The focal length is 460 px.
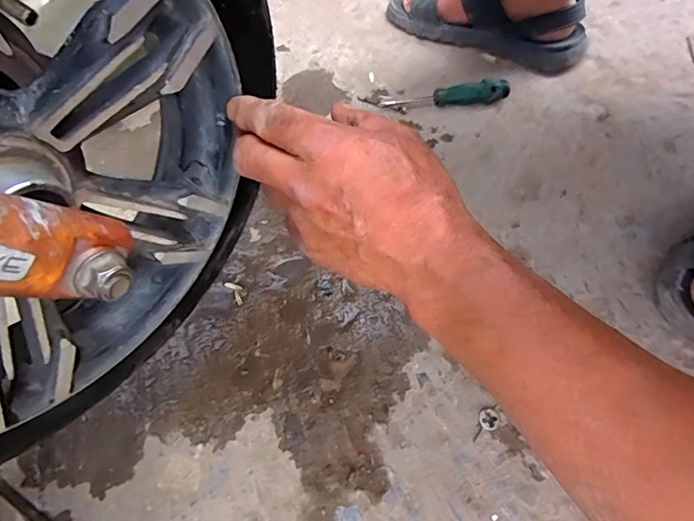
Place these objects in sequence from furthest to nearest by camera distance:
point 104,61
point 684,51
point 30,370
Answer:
point 684,51 → point 30,370 → point 104,61

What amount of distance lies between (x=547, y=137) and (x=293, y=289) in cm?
37.0

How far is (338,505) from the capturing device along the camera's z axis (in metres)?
0.404

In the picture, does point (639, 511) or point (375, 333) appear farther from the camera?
point (375, 333)

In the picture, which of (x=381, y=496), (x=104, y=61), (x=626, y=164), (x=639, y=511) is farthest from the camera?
(x=626, y=164)

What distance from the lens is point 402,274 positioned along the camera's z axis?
23.9 cm

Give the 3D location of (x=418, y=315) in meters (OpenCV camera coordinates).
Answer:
(0.037, 0.028, 0.238)

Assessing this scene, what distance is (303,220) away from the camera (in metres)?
0.254

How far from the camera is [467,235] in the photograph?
22.1cm

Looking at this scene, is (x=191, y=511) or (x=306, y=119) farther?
(x=191, y=511)

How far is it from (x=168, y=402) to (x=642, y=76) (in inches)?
28.12

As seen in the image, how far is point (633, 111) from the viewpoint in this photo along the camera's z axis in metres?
0.595

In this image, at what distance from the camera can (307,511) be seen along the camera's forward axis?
0.404 m

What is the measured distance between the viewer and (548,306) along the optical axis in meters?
0.189

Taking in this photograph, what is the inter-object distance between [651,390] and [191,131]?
0.286 meters

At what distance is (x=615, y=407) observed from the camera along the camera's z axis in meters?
0.164

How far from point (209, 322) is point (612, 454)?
0.402m

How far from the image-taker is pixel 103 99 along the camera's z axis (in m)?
0.230

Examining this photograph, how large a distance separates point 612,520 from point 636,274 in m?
0.388

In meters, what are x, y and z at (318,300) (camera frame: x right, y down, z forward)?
(-0.031, 0.042, 0.491)

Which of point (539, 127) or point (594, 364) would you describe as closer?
point (594, 364)

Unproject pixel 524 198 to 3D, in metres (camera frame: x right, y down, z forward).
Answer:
(0.206, -0.072, 0.536)

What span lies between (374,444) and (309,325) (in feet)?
0.431
